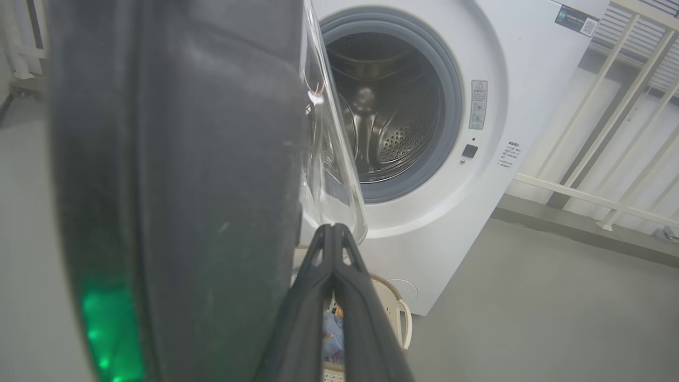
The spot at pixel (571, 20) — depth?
358 millimeters.
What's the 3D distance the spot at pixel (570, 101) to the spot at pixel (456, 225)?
1118 millimeters.
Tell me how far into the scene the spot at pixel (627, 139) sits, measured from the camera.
1172 millimeters.
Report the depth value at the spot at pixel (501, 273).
923 millimeters.
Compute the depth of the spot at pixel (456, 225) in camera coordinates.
525 millimeters.
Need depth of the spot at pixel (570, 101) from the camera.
1149 millimeters.
